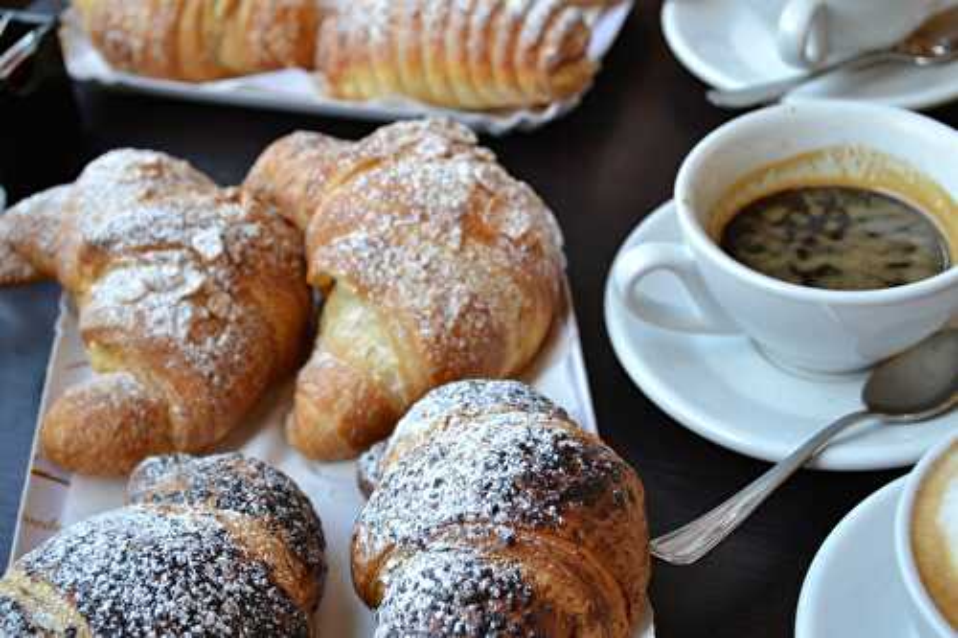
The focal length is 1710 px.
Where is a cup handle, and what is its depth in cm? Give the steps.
Position in the image: (660, 309)
Edge pixels: (619, 257), (738, 332)
Size in pixels = √((738 − 619)² + (332 − 257)²) = 141 px
Actual size ≈ 4.3 cm
Distance = focal length × actual size ÷ size in pixels = 1710 × 4.3 ÷ 141 = 52.1 cm
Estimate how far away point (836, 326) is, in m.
0.488
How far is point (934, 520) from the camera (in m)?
0.425
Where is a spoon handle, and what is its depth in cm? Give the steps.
Position in the image: (742, 502)
Edge pixels: (663, 560), (865, 410)
Size in pixels = √((865 − 663)² + (560 − 410)²) = 252 px
Actual size ≈ 6.9 cm
Distance = focal length × actual size ÷ size in pixels = 1710 × 6.9 ÷ 252 = 46.8 cm
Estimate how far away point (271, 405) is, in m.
0.539
